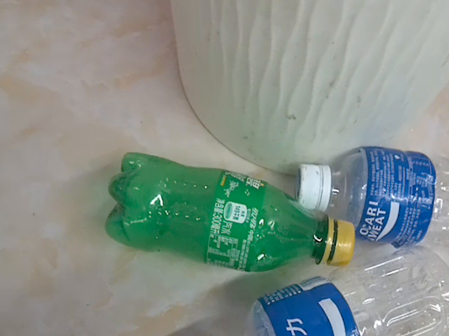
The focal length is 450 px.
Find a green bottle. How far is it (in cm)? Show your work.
Pixel: (212, 215)
Opposite edges: (111, 195), (353, 244)
Size in the image = √((353 - 111)² + (244 - 195)²) = 247 px
Actual size ≈ 15.7 cm
Distance from the camera = focal length · actual size / size in the image = 450 · 15.7 / 247 = 28.6 cm
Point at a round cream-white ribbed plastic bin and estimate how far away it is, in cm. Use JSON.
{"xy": [324, 38], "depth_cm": 23.2}
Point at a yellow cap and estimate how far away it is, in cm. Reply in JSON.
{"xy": [342, 229], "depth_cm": 29.7}
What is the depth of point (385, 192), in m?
0.295
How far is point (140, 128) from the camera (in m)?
0.365
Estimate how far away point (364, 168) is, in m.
0.302
